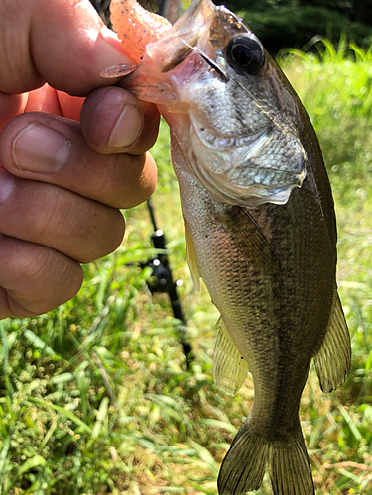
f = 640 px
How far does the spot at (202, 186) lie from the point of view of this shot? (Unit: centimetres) 58.1 cm
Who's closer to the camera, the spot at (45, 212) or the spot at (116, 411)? the spot at (45, 212)
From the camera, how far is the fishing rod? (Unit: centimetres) 111.8 cm
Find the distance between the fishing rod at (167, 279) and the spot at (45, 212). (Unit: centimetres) 52.3 cm
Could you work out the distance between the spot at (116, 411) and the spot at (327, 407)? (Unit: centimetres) 36.9 cm
